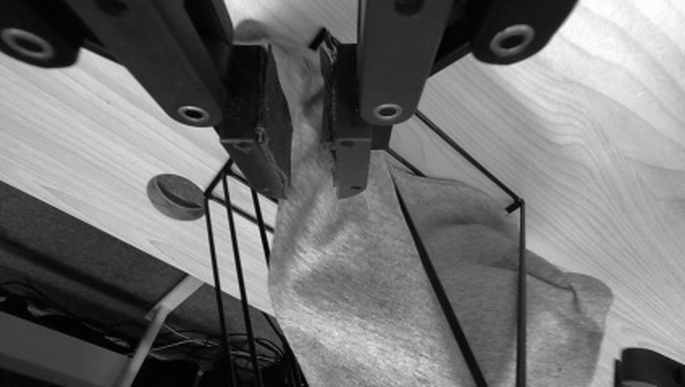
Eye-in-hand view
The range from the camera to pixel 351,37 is 0.201 metres.
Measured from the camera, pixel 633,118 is 0.222 metres away.
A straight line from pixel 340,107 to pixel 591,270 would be 0.333 metres long.
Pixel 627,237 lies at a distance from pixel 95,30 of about 0.360 metres.
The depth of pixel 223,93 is 0.070 metres.
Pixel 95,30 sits 0.051 metres from the camera.
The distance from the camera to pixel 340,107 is 0.075 metres.
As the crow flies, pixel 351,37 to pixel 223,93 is 0.152 metres.
